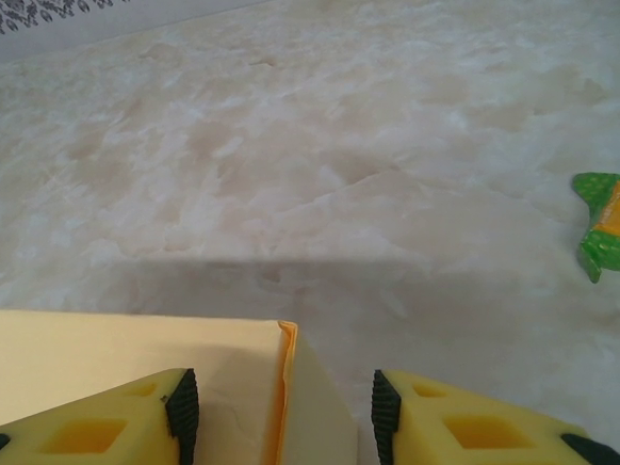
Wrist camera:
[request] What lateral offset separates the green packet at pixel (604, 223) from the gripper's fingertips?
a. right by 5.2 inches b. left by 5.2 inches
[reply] a
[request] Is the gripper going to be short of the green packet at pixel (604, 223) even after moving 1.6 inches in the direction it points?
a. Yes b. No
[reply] a
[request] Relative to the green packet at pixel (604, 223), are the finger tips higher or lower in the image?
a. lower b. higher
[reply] a
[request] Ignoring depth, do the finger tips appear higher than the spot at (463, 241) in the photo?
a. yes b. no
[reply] b
